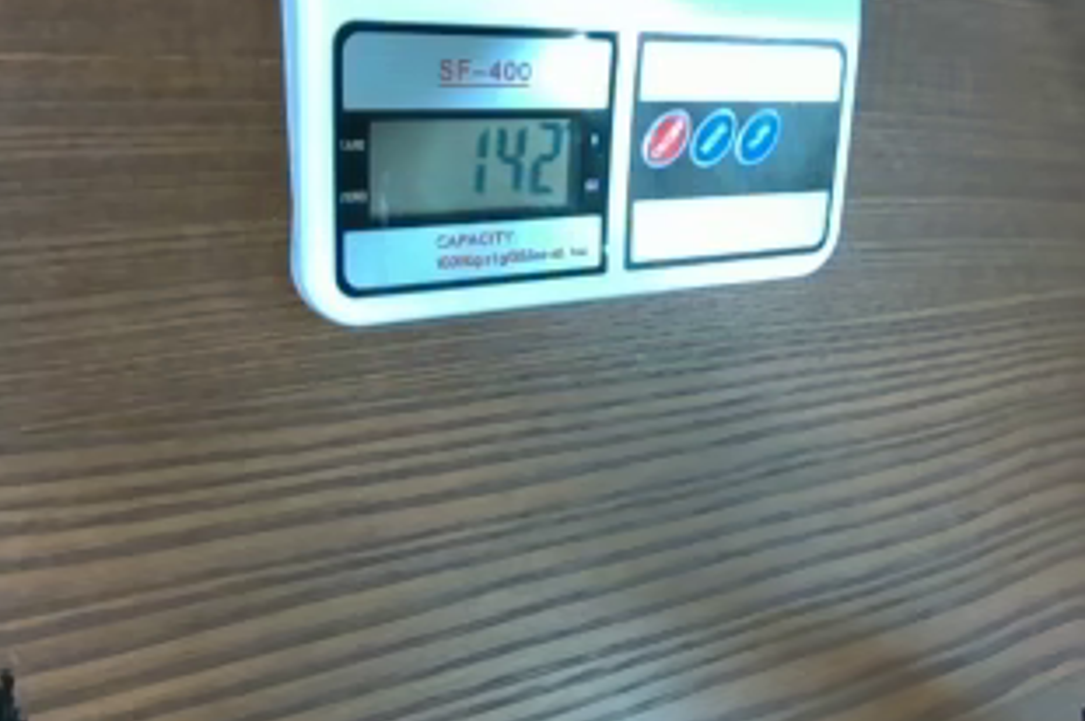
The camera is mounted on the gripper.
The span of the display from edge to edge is 1.9 centimetres.
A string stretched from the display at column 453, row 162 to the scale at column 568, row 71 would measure 3.4 centimetres.
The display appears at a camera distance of 24.1 centimetres.
